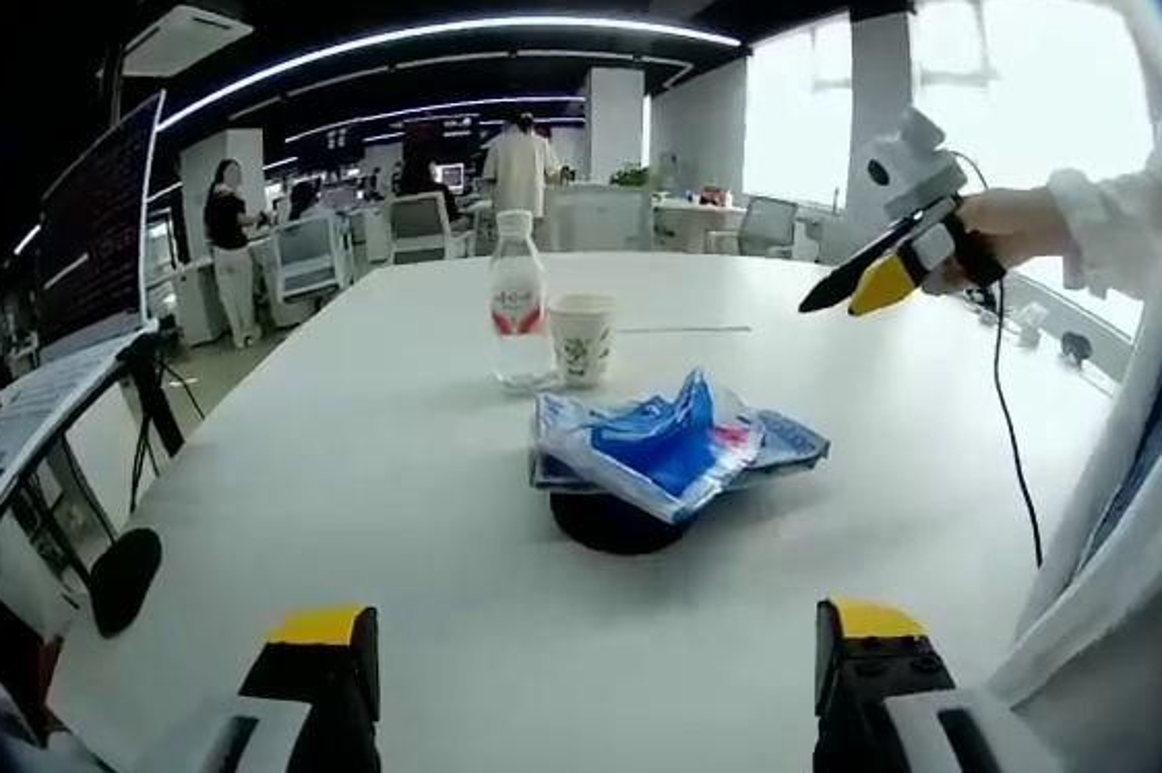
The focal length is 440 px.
[request] I'd like to know the width of the paper cup seen at (x=579, y=319). Report lengths in cm.
[reply] approx. 5.6 centimeters
[request] I'm wondering whether the bottle seen at (x=526, y=360) is less wide than 2 centimeters.
[reply] no
